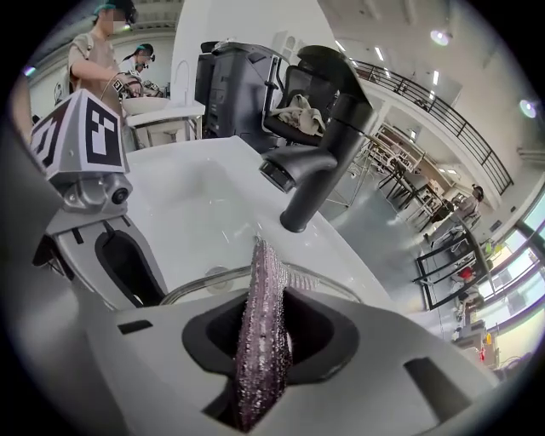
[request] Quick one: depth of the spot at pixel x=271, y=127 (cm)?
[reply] 91.5 centimetres.
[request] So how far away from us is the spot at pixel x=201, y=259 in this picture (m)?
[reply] 0.241 metres.
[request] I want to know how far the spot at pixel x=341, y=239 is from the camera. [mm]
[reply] 208 millimetres.
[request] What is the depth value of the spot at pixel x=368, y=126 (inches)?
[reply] 3.5 inches.
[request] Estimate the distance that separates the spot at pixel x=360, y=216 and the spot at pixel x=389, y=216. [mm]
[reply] 771 millimetres.
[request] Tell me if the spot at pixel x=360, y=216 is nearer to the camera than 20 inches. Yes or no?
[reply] No.
